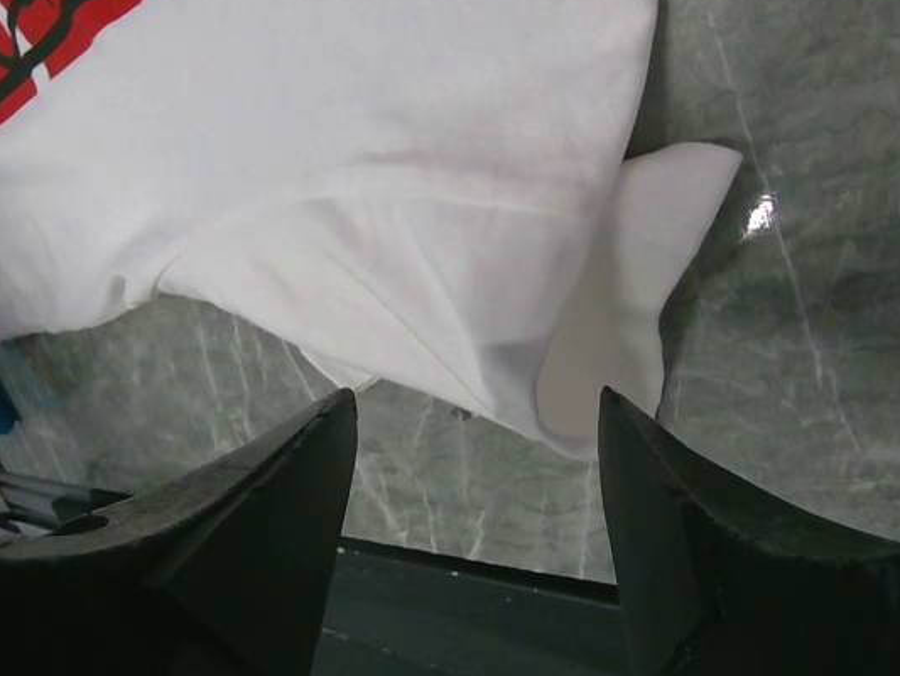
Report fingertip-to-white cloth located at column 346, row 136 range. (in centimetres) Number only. 11.0
